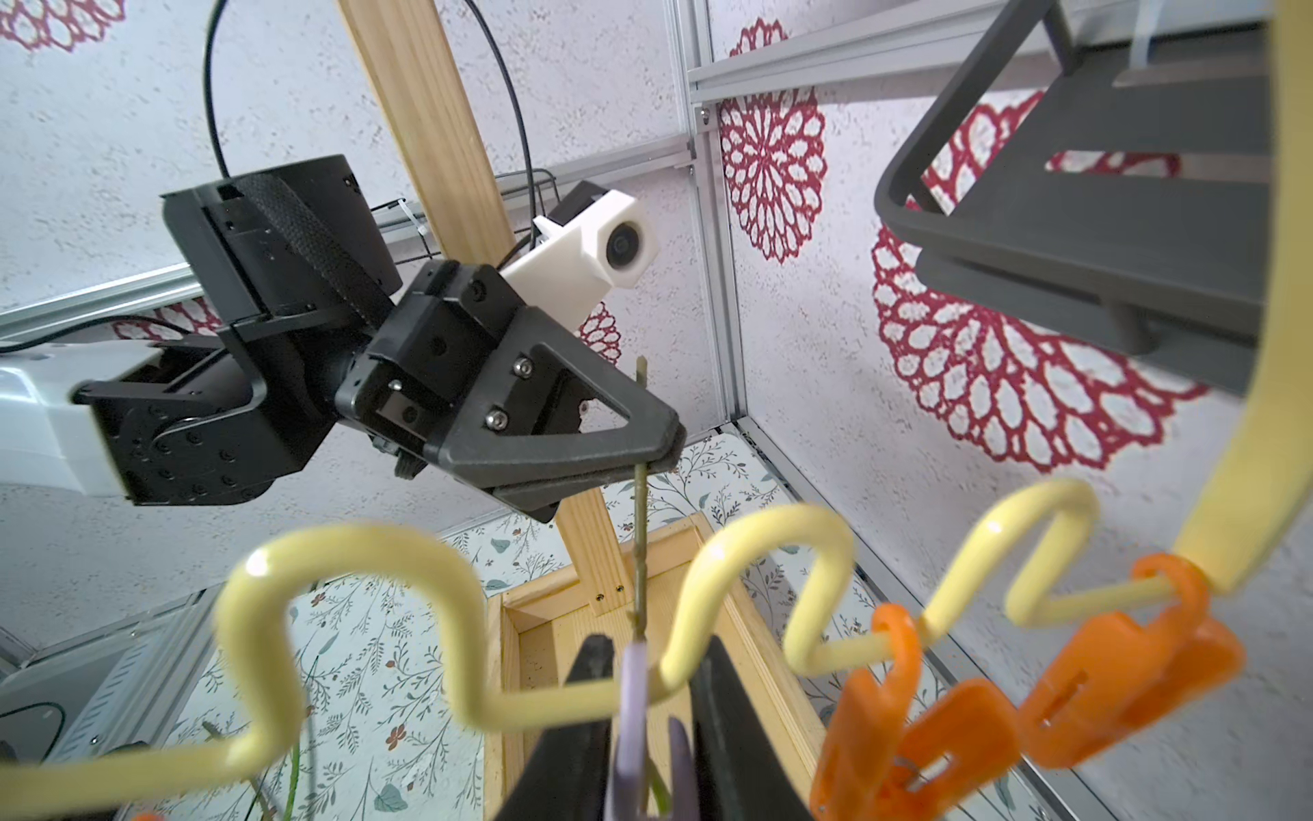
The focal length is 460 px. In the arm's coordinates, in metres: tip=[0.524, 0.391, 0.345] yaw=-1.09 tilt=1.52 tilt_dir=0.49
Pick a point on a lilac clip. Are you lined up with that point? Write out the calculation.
Lilac clip: at (631, 709)
Spot straight below the gripper: below the picture
Gap right in the picture ≈ 0.001 m
Gap up in the picture ≈ -0.020 m, ignoring height (the point only appears above the landing spot because of the viewpoint)
Picture right, in the arm's axes = (cos(yaw), sin(yaw)) = (cos(-1.09), sin(-1.09)) = (0.462, -0.887)
Picture up, in the arm's axes = (-sin(yaw), cos(yaw)) = (0.887, 0.462)
Move = gap right * picture right + gap up * picture up = 0.001 * (0.462, -0.887) + (-0.020) * (0.887, 0.462) = (-0.017, -0.010) m
Target = tip + move = (0.524, 0.391) + (-0.017, -0.010) = (0.507, 0.381) m
Length of the move = sqrt((-0.017)^2 + (-0.010)^2) = 0.01972 m
Lined up (within 0.02 m)? 0.01972 < 0.02, so yes
